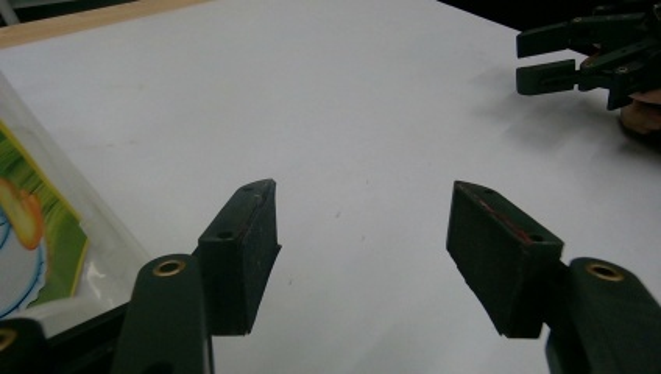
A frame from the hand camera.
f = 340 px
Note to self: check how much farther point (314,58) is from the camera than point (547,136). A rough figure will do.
0.05m
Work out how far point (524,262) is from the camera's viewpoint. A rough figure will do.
0.07m
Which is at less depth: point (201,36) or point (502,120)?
point (502,120)
